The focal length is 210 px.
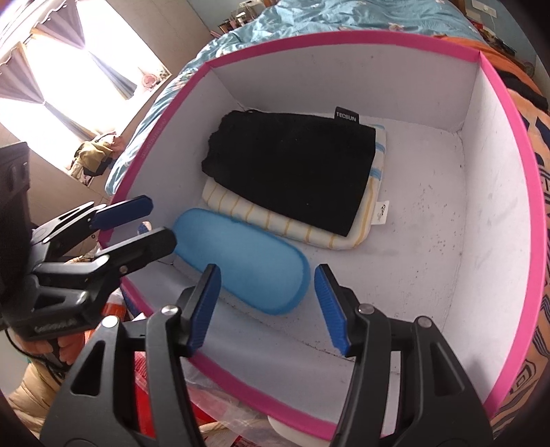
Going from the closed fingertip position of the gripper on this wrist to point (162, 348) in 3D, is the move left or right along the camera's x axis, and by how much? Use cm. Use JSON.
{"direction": "left", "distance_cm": 3.6}

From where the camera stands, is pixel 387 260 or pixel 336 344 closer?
pixel 336 344

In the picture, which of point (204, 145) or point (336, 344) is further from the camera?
point (204, 145)

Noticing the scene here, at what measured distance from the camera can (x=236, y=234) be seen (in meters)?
0.186

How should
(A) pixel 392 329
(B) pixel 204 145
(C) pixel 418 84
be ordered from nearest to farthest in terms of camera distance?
(A) pixel 392 329 < (C) pixel 418 84 < (B) pixel 204 145

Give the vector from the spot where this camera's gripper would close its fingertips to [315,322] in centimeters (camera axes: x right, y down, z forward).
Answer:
(3.7, 4.8, 2.0)

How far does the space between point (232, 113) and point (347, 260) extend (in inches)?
7.98

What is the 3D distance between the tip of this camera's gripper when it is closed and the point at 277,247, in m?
0.040

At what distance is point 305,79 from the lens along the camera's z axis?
0.594 ft

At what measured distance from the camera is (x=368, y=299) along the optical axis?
0.138 metres

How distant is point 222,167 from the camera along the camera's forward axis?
213 mm

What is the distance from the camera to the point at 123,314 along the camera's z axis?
9.46 inches

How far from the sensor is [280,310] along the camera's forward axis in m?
0.151

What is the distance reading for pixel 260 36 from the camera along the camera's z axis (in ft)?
2.576

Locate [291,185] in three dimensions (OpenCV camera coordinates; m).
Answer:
(0.020, -0.025, 0.173)

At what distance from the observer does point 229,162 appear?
20.8 centimetres

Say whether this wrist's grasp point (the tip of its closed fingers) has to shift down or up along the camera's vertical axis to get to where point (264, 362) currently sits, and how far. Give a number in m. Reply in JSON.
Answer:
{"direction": "down", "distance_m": 0.041}

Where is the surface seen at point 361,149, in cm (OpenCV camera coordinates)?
(7.5, -5.3, 15.0)

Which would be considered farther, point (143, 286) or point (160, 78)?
point (160, 78)

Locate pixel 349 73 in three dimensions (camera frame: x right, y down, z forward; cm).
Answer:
(7.6, -13.2, 15.2)

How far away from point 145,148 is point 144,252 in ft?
0.412

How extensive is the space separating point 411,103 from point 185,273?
0.298m

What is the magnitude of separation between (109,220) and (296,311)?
0.175 m

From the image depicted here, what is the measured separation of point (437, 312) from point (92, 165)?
217.5 cm

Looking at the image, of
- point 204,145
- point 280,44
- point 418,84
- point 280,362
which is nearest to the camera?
point 280,362

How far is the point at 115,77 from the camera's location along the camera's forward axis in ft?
4.586

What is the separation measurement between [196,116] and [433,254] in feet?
0.896
